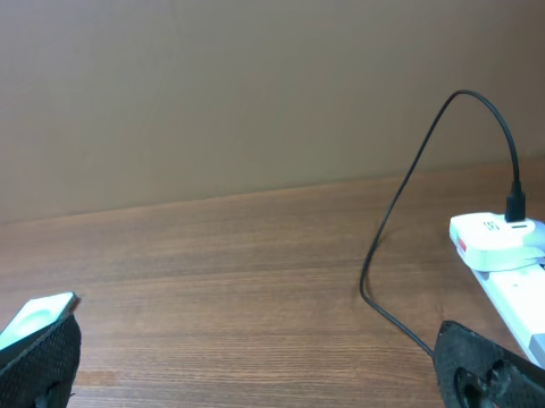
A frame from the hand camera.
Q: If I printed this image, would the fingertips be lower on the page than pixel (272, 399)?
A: no
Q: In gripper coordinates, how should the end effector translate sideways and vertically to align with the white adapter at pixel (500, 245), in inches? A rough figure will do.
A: 8 in right, 4 in down
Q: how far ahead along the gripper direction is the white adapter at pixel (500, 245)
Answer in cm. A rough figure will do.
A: 20 cm
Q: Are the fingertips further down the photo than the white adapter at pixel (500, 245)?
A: yes
